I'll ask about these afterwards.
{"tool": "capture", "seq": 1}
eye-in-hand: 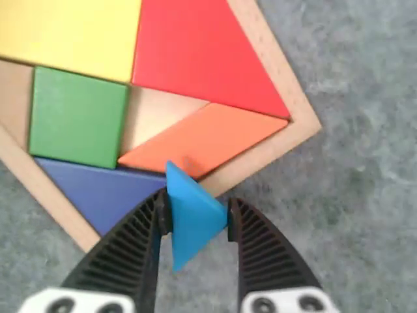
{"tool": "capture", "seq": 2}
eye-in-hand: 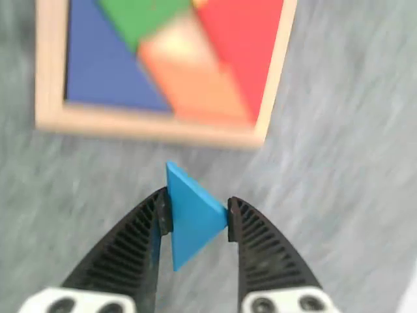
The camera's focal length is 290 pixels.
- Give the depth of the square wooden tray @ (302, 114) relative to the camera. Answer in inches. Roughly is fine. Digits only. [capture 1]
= 5
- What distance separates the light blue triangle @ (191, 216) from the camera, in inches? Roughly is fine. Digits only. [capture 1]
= 5
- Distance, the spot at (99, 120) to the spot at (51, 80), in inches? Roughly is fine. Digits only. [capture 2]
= 1
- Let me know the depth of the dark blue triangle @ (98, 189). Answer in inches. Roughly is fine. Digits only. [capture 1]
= 5
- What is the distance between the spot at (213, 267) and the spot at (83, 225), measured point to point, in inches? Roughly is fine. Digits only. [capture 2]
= 4
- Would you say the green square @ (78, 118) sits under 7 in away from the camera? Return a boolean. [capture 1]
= True
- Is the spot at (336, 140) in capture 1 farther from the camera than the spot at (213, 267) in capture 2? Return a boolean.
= False
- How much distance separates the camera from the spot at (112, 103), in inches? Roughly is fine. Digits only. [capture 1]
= 5
